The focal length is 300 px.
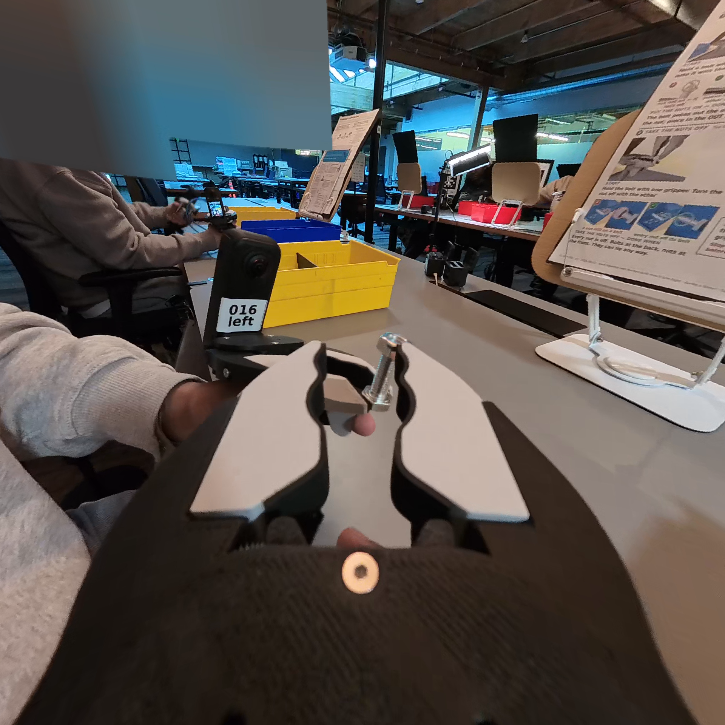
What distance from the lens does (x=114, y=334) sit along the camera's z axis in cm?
91.9

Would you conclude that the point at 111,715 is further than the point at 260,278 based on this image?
No

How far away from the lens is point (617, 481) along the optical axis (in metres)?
0.29

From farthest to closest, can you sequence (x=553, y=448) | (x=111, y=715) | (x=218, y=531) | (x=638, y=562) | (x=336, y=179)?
(x=336, y=179), (x=553, y=448), (x=638, y=562), (x=218, y=531), (x=111, y=715)

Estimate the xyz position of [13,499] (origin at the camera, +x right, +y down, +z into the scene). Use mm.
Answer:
(-249, 98, 217)

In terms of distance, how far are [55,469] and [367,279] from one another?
4.428ft

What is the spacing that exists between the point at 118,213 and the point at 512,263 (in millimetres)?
2255

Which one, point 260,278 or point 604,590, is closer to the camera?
point 604,590

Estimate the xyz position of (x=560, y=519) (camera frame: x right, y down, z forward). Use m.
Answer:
(0.041, 0.033, 0.063)

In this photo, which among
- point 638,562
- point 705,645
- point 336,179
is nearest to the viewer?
point 705,645

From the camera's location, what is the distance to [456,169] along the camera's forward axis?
2172 millimetres

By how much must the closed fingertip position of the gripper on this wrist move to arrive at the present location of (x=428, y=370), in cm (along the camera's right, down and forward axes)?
(2.4, 1.0, -3.7)

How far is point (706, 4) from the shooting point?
11.904 feet

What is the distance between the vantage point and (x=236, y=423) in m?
0.09

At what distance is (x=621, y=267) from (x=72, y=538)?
62.2 cm

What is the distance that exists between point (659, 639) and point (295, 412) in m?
0.28

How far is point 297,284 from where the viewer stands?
520mm

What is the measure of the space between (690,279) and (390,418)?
36.4cm

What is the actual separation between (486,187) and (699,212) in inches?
109.45

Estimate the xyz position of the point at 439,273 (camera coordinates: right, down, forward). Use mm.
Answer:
(224, -260, 885)

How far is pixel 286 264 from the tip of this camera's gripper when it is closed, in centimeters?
61.5

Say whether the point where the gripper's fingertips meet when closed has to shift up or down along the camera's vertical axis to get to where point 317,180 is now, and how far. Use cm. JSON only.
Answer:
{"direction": "up", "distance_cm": 82.3}

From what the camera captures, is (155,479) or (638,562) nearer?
(155,479)

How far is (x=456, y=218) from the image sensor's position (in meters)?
2.41

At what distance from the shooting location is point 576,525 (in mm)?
62

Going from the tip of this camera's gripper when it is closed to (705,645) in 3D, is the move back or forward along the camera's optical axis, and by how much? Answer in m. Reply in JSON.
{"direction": "forward", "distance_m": 0.044}

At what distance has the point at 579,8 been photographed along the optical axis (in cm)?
433.8
